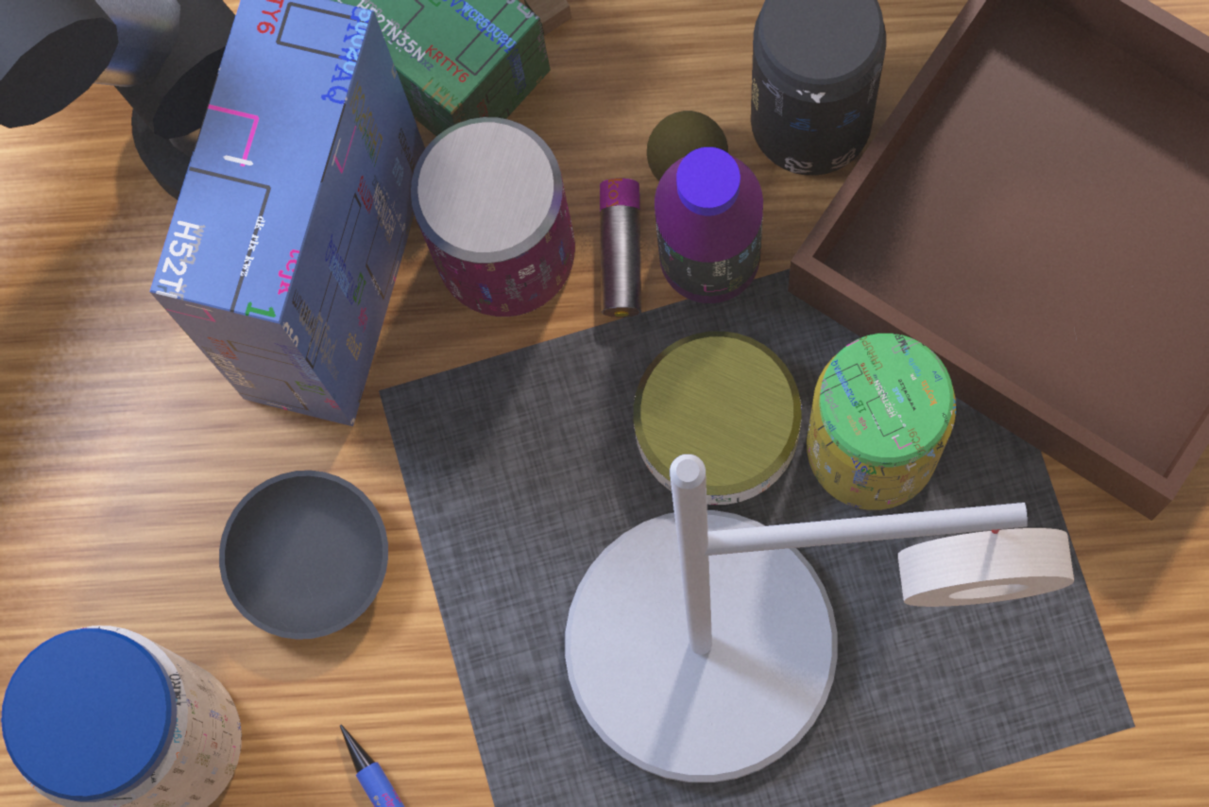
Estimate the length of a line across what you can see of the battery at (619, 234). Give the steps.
Real size ≈ 7.3 cm
Edge pixels: (619, 178), (621, 316)
Apparent size = √((621 - 619)² + (316 - 178)²) = 138 px
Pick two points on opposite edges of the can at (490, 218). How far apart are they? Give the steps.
Real size ≈ 7.1 cm
Edge pixels: (425, 240), (565, 194)
Apparent size = √((565 - 425)² + (240 - 194)²) = 147 px
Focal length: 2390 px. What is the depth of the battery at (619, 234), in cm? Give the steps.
Depth = focal length · real size / apparent size = 2390 · 7.3 / 138 = 126.4 cm
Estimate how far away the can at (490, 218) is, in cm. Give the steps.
Depth = focal length · real size / apparent size = 2390 · 7.1 / 147 = 115.4 cm
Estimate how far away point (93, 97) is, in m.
1.296
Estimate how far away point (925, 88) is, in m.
1.214
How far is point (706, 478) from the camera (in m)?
1.197
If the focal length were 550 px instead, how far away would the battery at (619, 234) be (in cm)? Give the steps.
Depth = focal length · real size / apparent size = 550 · 7.3 / 138 = 29.1 cm
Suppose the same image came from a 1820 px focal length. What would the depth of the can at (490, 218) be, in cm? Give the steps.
Depth = focal length · real size / apparent size = 1820 · 7.1 / 147 = 87.9 cm
